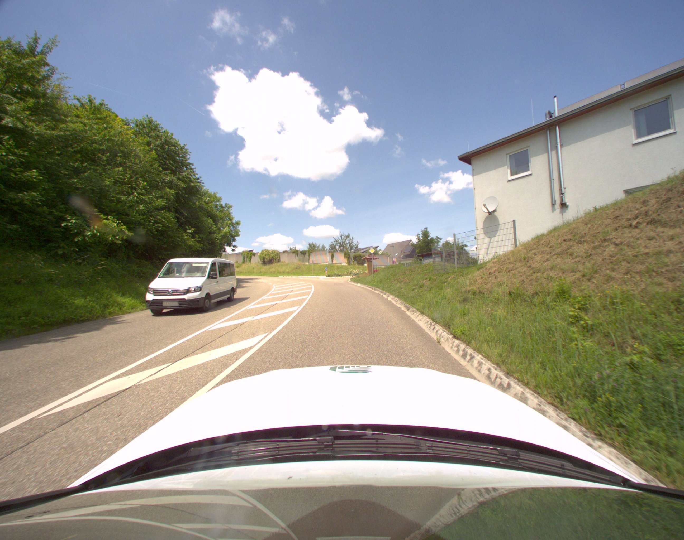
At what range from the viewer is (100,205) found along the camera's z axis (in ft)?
43.0

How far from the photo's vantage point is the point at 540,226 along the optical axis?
10.8 metres

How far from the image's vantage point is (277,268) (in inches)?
2664

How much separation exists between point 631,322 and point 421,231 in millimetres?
42629

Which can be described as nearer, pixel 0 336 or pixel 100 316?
pixel 0 336

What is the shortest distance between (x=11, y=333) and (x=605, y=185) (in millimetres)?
19379

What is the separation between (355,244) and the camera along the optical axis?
65.8 m

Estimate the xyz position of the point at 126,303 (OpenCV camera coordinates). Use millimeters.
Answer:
(-9854, 1536, 11434)

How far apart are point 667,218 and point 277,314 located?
32.0 ft

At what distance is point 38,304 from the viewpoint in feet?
27.5

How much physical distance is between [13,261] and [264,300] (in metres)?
9.16

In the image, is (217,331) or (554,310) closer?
(554,310)

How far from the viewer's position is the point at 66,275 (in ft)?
33.0

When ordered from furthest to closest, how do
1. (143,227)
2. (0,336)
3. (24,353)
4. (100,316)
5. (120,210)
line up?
1. (143,227)
2. (120,210)
3. (100,316)
4. (0,336)
5. (24,353)

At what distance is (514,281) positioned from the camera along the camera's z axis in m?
6.10

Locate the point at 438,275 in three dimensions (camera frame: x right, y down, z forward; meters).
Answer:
(4.39, 0.32, 12.27)

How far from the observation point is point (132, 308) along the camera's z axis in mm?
11537

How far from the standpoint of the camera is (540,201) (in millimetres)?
10773

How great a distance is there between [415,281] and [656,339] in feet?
35.3

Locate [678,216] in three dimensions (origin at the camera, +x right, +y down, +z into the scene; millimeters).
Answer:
(5002, -779, 3860)

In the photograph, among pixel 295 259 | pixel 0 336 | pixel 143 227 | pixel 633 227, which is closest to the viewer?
pixel 633 227

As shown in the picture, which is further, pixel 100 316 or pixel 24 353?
pixel 100 316

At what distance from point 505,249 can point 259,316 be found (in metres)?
11.0
